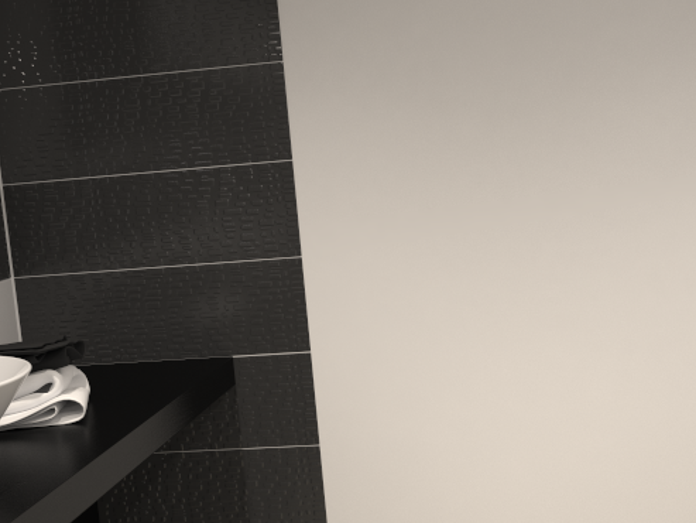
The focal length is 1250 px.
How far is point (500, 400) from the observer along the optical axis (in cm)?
358

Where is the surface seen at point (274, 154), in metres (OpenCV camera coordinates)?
(-0.21, -0.31, 3.60)

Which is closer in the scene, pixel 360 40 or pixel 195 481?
pixel 360 40

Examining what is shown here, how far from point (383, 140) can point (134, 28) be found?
79cm

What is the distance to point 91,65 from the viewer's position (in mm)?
3664

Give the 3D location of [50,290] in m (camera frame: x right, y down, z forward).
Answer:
(-0.90, 0.09, 3.77)

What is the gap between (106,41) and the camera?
365cm

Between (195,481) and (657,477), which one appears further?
(195,481)

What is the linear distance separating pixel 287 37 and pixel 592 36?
0.85 metres

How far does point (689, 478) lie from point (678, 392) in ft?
0.82

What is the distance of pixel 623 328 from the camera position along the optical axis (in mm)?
3499

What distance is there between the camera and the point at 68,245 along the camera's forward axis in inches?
147

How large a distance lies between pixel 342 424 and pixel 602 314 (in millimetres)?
818

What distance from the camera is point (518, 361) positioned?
3.56 metres

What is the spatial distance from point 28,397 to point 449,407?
1232 mm

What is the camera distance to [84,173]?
371 centimetres

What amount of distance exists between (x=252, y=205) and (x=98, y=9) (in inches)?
28.3

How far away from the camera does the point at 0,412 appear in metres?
2.46

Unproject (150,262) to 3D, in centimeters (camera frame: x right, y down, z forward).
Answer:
(-58, 0, 371)

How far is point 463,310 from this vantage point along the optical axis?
11.7ft
